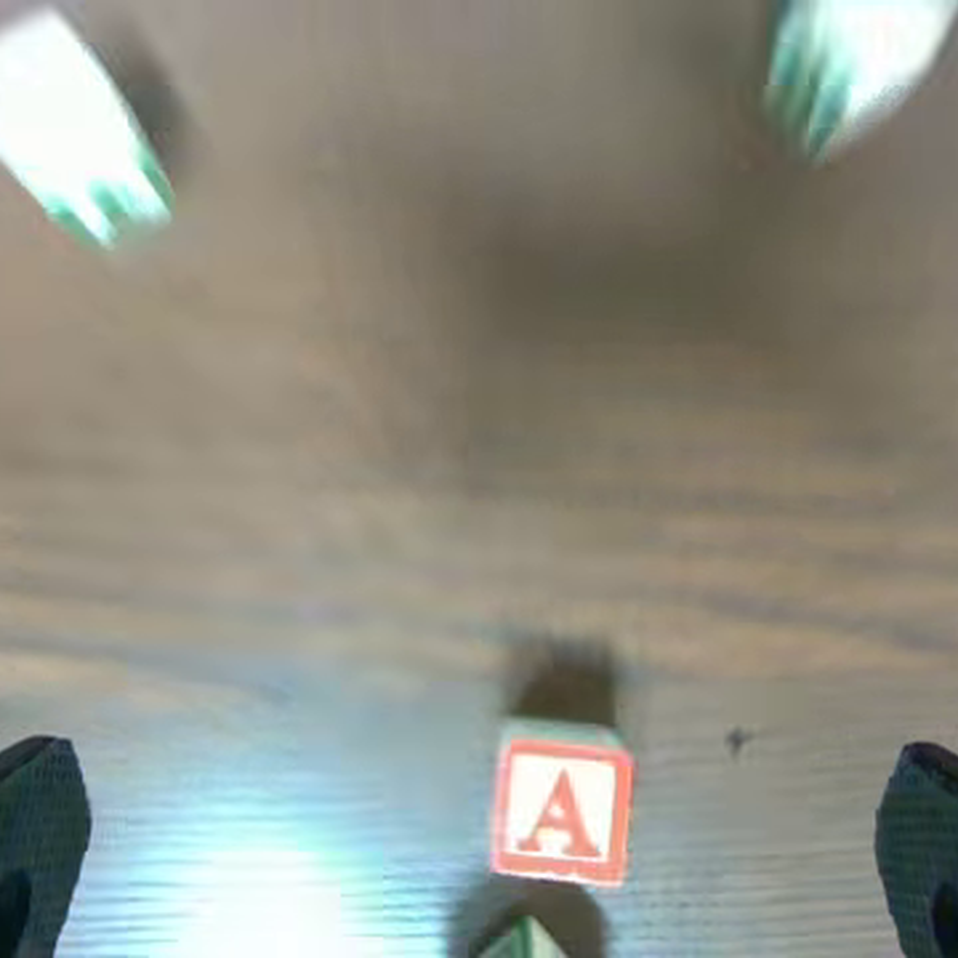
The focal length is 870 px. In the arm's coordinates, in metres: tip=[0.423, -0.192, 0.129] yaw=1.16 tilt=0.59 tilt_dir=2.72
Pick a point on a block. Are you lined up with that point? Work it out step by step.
Block: pixel (565, 762)
Spot straight below the gripper: (468, 672)
Gap right in the picture: about 0.023 m
Gap up in the picture: about -0.017 m
Picture right, in the arm's axes = (cos(yaw), sin(yaw)) = (cos(1.16), sin(1.16)) = (0.399, 0.917)
Picture up, in the arm's axes = (-sin(yaw), cos(yaw)) = (-0.917, 0.399)
Move = gap right * picture right + gap up * picture up = 0.023 * (0.399, 0.917) + (-0.017) * (-0.917, 0.399) = (0.025, 0.014) m
New position = tip + move = (0.423, -0.192) + (0.025, 0.014) = (0.448, -0.178) m
Length of the move = sqrt(0.025^2 + 0.014^2) = 0.029 m
Lined up (within 0.02 m)? 0.029 >= 0.02, so no
